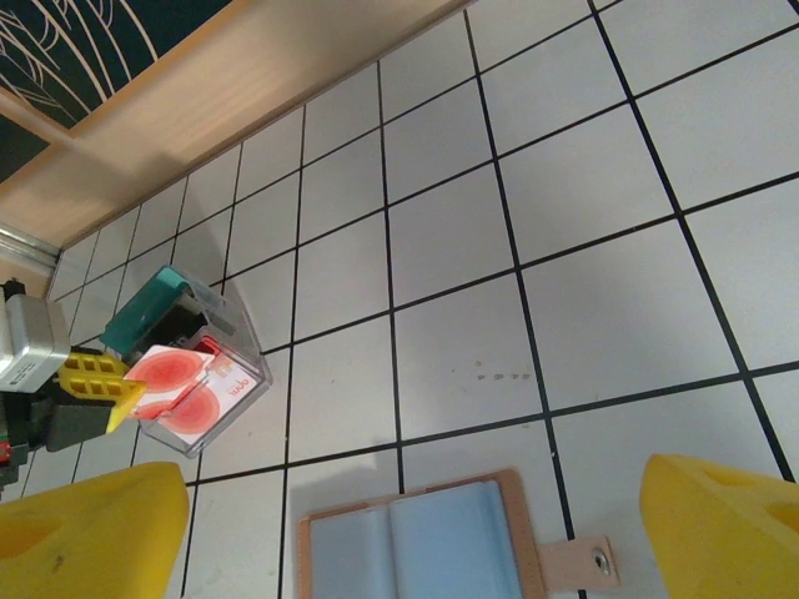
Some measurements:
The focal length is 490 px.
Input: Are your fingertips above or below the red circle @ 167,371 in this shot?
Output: below
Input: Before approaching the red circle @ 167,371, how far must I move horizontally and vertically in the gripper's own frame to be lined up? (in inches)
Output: left 7.1 in; down 5.5 in
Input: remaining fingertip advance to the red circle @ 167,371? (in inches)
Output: 9.6 in
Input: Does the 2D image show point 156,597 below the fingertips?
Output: yes
